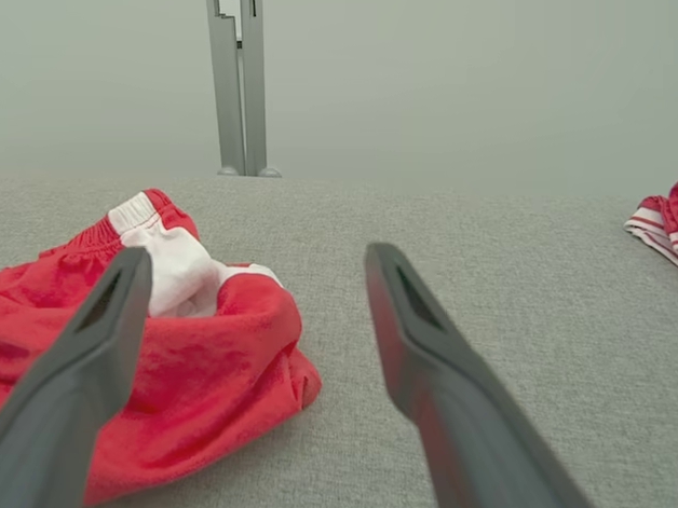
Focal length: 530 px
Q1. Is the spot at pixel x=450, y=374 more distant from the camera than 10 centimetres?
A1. Nope

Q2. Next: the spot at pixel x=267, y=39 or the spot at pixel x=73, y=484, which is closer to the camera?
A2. spot at pixel x=73, y=484

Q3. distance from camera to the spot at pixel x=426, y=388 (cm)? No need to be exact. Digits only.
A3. 8

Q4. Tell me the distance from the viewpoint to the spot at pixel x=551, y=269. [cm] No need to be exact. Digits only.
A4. 37

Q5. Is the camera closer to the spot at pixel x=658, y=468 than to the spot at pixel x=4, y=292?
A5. Nope

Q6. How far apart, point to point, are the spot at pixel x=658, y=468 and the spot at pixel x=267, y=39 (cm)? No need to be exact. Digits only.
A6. 66

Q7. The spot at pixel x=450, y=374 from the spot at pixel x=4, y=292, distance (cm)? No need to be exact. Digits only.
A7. 20

